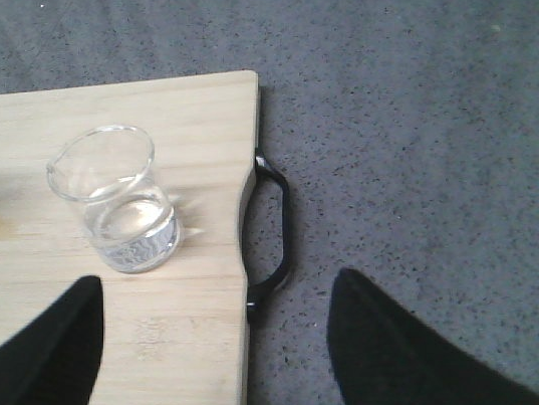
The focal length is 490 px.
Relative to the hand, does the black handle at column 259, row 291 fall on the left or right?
right

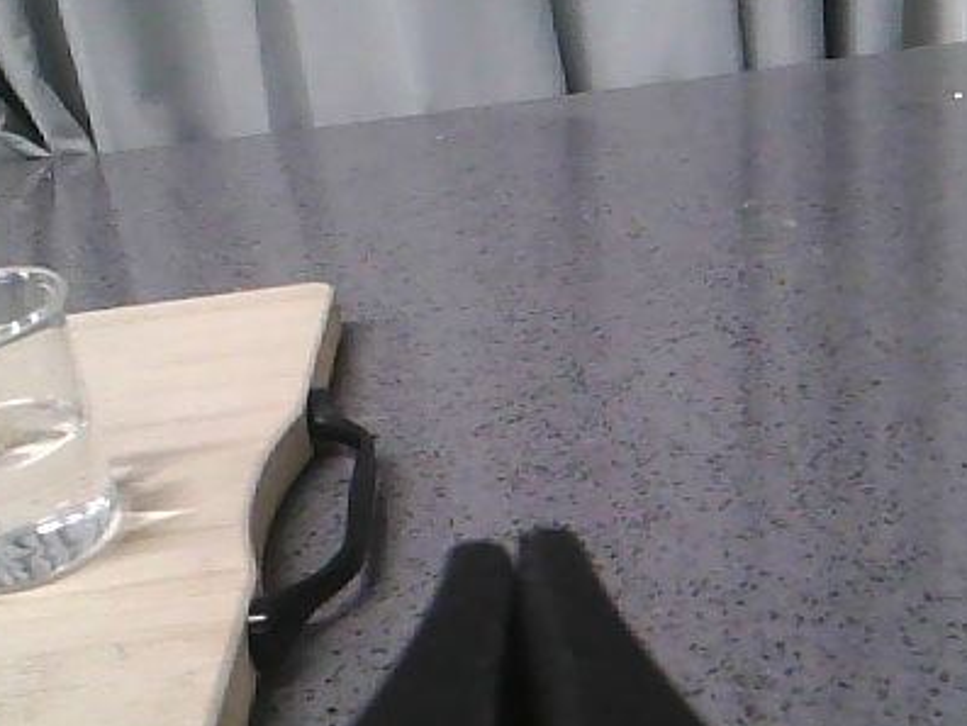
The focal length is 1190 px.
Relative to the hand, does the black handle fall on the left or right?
left

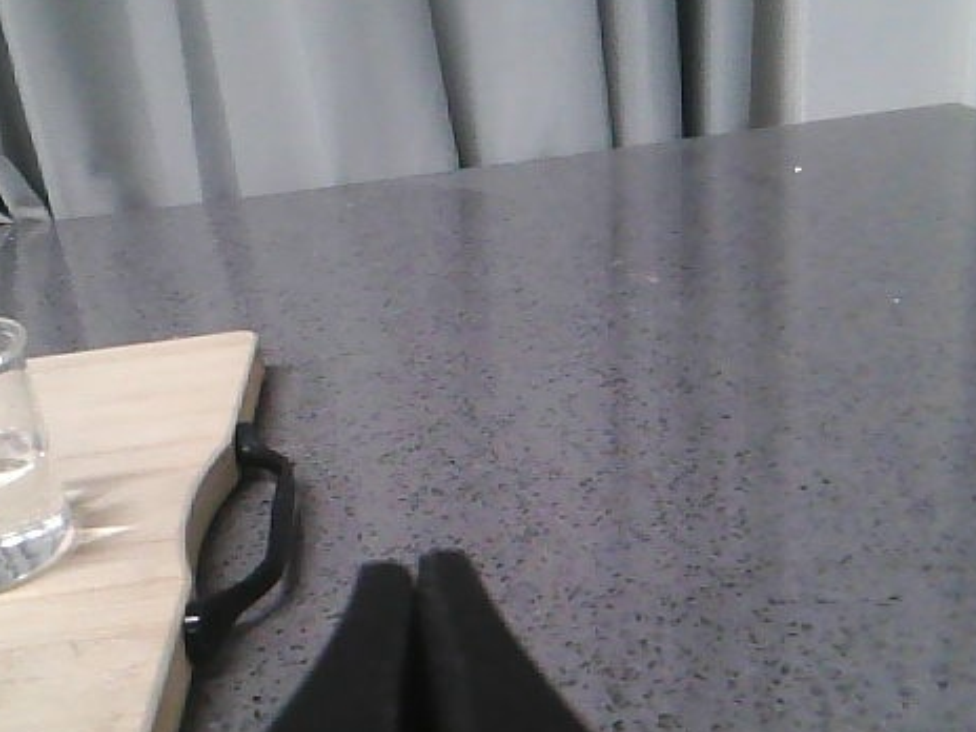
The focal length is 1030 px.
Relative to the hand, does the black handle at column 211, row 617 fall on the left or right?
left

